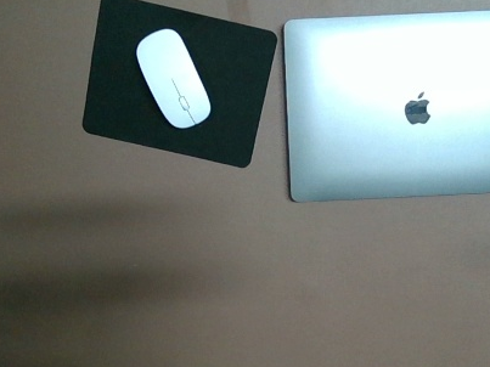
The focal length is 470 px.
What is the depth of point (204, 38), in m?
0.541
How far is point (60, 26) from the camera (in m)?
0.540
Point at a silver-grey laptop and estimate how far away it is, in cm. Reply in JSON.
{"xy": [410, 105], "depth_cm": 55.2}
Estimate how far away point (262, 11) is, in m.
0.537
